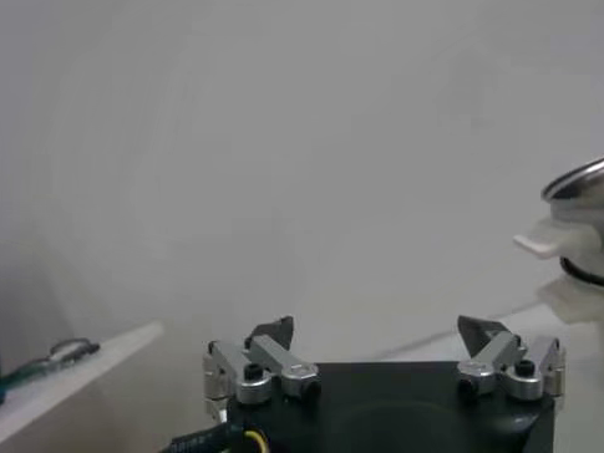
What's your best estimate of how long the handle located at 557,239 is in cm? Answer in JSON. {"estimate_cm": 7.4}
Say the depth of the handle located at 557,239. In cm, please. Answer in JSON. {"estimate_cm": 33.0}
